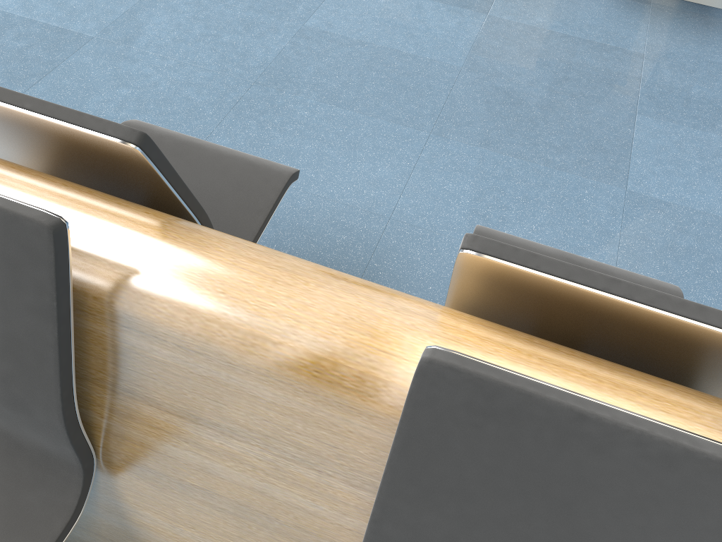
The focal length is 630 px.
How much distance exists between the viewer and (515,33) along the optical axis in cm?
289

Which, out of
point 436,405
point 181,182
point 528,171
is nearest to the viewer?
point 436,405

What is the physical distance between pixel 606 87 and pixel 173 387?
238 centimetres

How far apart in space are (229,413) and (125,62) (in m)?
2.06

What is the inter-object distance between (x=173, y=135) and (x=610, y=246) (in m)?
1.41

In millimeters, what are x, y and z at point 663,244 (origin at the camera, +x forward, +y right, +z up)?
(2087, 1009, 88)

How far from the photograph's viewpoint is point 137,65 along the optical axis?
8.25 feet

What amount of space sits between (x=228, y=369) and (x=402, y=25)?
2378 mm

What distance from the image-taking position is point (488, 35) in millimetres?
2857

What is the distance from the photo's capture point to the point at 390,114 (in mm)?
2431

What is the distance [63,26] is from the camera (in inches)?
104

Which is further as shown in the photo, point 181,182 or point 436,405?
point 181,182

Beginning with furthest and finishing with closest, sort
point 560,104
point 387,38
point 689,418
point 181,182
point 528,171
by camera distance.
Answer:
point 387,38 → point 560,104 → point 528,171 → point 181,182 → point 689,418

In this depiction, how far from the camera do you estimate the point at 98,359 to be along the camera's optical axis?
3.11ft

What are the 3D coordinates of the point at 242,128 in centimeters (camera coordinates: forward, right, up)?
(231, -44, 53)

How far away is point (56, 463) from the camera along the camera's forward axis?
1044mm

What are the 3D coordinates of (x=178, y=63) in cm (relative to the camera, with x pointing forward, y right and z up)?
(254, -74, 85)

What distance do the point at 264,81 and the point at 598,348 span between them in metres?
1.92

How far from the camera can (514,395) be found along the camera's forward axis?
68 centimetres

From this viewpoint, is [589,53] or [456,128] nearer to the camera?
[456,128]

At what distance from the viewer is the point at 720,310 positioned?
76 cm

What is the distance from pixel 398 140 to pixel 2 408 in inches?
66.3

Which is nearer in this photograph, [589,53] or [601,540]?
[601,540]
